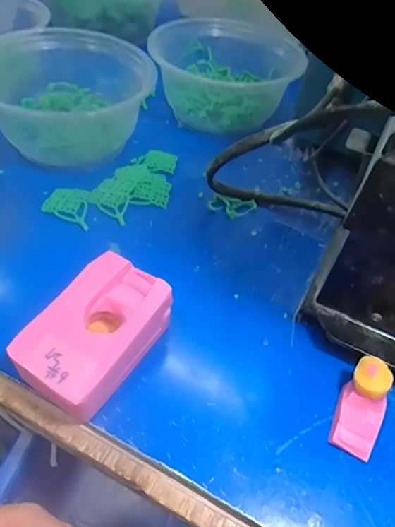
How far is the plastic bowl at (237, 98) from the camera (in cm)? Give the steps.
Edge pixels: (150, 55), (306, 55)
Real size: about 14.2 cm
Size in pixels = 306 - 150 = 156 px
Focal length: about 410 px
Depth = focal length * real size / size in pixels = 410 * 14.2 / 156 = 37.3 cm
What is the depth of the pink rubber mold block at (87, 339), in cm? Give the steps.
Edge pixels: (145, 272), (41, 395)
Real size: about 8.2 cm
Size in pixels = sqrt((145 - 41)^2 + (395 - 272)^2) = 161 px
Depth = focal length * real size / size in pixels = 410 * 8.2 / 161 = 20.9 cm
